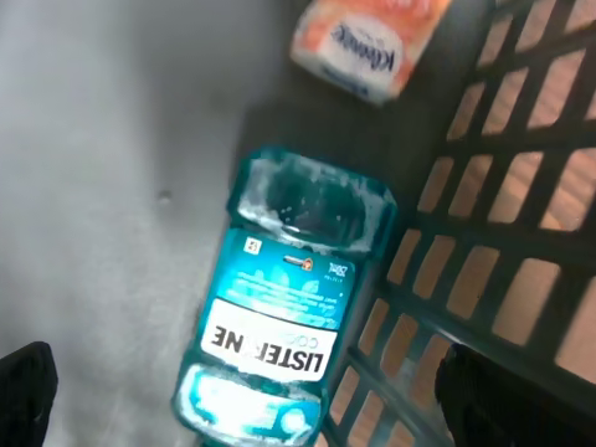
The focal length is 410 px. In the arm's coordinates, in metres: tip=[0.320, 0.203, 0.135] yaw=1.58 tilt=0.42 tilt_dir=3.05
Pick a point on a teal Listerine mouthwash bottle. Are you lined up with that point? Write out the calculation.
Teal Listerine mouthwash bottle: pixel (287, 298)
Where the gripper would land: (232, 290)
Offset right in the picture ≈ 0.025 m
Offset up in the picture ≈ -0.002 m
Picture right, in the arm's axes = (cos(yaw), sin(yaw)) = (cos(1.58), sin(1.58)) = (-0.009, 1.000)
Picture up, in the arm's axes = (-sin(yaw), cos(yaw)) = (-1.000, -0.009)
Move = offset right * picture right + offset up * picture up = 0.025 * (-0.009, 1.000) + (-0.002) * (-1.000, -0.009) = (0.002, 0.025) m
New position = tip + move = (0.320, 0.203) + (0.002, 0.025) = (0.322, 0.228) m
Length of the move = sqrt(0.002^2 + 0.025^2) = 0.025 m
Lined up (within 0.02 m)? 0.025 >= 0.02, so no
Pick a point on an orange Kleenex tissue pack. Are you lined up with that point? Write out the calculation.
Orange Kleenex tissue pack: pixel (371, 36)
Where the gripper would land: (232, 290)
Offset right in the picture ≈ 0.064 m
Offset up in the picture ≈ 0.119 m
Picture right, in the arm's axes = (cos(yaw), sin(yaw)) = (cos(1.58), sin(1.58)) = (-0.009, 1.000)
Picture up, in the arm's axes = (-sin(yaw), cos(yaw)) = (-1.000, -0.009)
Move = offset right * picture right + offset up * picture up = 0.064 * (-0.009, 1.000) + 0.119 * (-1.000, -0.009) = (-0.120, 0.063) m
New position = tip + move = (0.320, 0.203) + (-0.120, 0.063) = (0.200, 0.266) m
Length of the move = sqrt((-0.120)^2 + 0.063^2) = 0.136 m
Lined up (within 0.02 m)? 0.136 >= 0.02, so no
